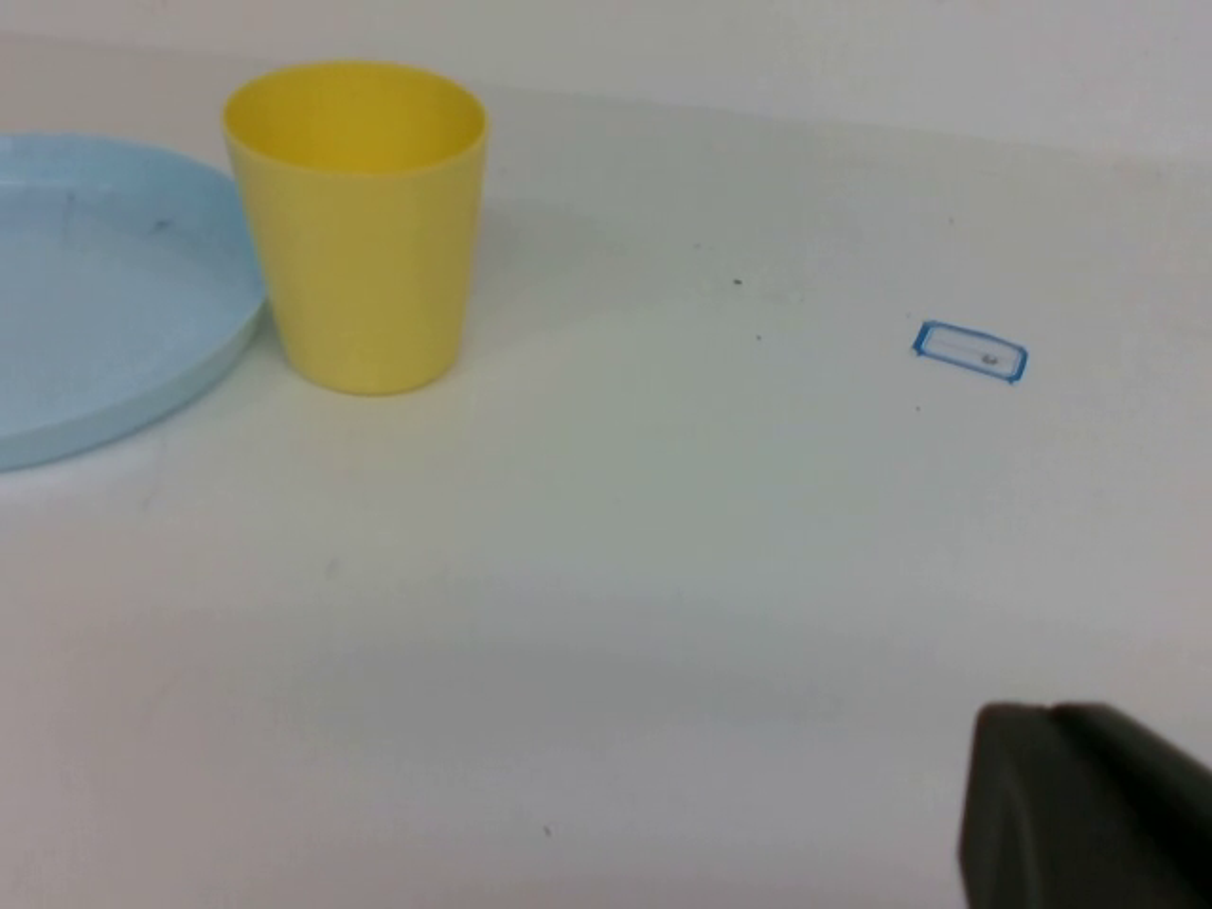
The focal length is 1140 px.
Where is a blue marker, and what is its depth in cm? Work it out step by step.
Pixel: (972, 351)
Edge pixels: (918, 334), (1025, 366)
Span in pixels = sqrt((1025 - 918)**2 + (366 - 334)**2) = 112 px
True span ~ 3.9 cm
Depth = focal length * true span / span in pixels = 1140 * 3.9 / 112 = 39.7 cm
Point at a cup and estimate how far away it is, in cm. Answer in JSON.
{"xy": [362, 224], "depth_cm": 32.5}
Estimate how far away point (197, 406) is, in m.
0.366
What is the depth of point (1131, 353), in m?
0.424
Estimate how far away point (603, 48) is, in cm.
54.2
